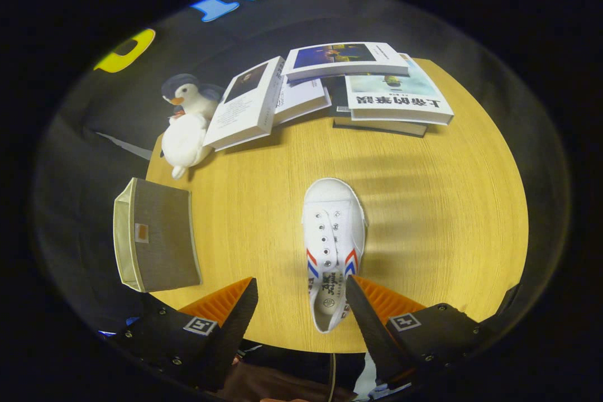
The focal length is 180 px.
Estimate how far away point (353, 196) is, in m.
0.247
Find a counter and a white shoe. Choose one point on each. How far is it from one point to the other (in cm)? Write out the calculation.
Counter: pixel (429, 223), depth ≈ 23.5 cm
White shoe: pixel (334, 246), depth ≈ 23.4 cm
Gap in the image plane ≈ 16.0 cm
Depth gap = 23.5 - 23.4 = 0.1 cm
Straight-line distance = √(gap in the image plane² + depth gap²) = √(16.0² + 0.1²) = 16.0 cm
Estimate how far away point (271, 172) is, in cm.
34.4
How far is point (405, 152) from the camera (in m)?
0.261
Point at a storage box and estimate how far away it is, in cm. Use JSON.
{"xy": [156, 238], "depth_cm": 28.7}
